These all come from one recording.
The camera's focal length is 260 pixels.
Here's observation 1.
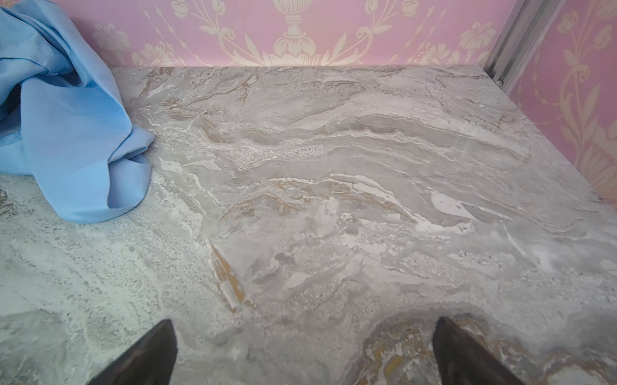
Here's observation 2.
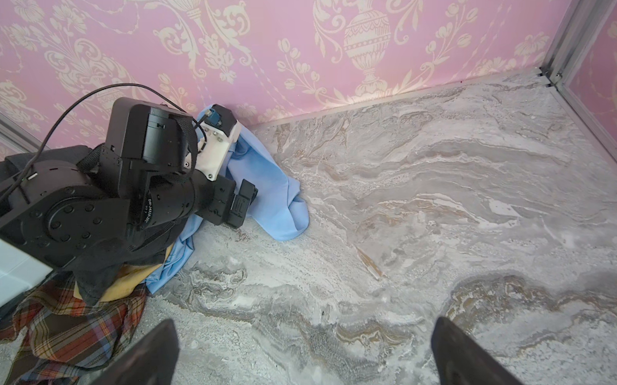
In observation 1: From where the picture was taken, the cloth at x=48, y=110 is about 24.8 centimetres away.
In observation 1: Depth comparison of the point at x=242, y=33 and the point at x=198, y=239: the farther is the point at x=242, y=33.
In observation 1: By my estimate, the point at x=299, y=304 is 17.4 centimetres from the camera.
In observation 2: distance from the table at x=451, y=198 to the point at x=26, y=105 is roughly 91.4 centimetres
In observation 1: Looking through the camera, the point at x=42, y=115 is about 24.1 centimetres away.
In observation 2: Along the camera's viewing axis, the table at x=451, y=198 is 38.0 centimetres out.
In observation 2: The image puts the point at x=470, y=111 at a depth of 45.1 centimetres.
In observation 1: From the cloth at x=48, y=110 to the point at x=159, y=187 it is 14.0 centimetres.
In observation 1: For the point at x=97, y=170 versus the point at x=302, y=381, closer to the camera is the point at x=302, y=381.
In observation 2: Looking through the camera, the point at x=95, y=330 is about 36.9 centimetres away.
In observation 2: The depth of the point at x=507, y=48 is 46.7 centimetres.
